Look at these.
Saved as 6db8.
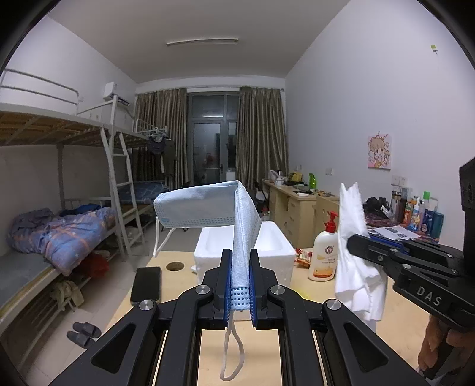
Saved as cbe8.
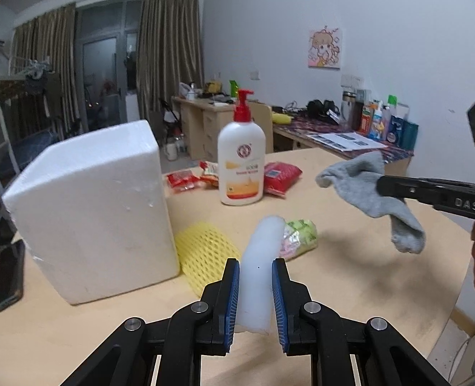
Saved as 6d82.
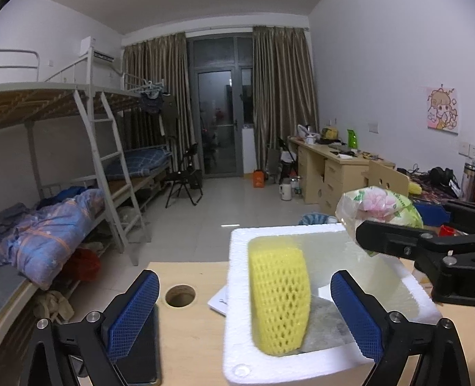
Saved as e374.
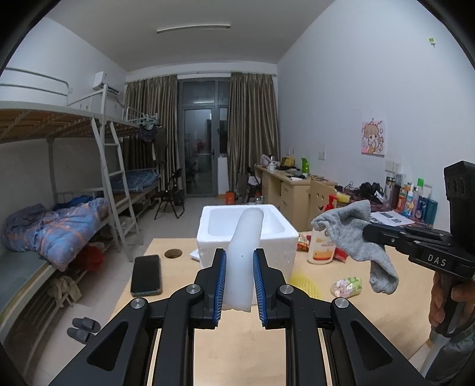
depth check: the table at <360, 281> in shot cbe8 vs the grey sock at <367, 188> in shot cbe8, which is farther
I think the table.
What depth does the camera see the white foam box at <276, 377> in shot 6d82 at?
Maybe 0.08 m.
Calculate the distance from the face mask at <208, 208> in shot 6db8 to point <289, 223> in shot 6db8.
It's about 2.04 m.
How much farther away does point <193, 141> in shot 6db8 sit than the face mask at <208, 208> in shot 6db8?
Roughly 3.55 m farther from the camera.
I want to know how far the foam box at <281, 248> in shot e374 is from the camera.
Depth: 0.30 m.
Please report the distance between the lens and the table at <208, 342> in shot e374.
It's about 0.25 m away.
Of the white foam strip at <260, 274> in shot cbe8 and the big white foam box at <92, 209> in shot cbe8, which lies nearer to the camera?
The white foam strip, by the look of it.
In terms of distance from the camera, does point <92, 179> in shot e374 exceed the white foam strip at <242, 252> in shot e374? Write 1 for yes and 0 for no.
1
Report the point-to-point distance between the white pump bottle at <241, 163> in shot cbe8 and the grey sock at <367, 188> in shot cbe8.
It comes to 0.21 m.
